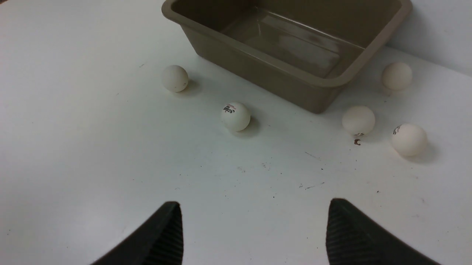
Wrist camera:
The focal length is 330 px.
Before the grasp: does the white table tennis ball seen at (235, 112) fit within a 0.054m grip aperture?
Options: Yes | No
Yes
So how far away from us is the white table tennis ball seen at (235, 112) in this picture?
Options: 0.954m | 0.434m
0.434m
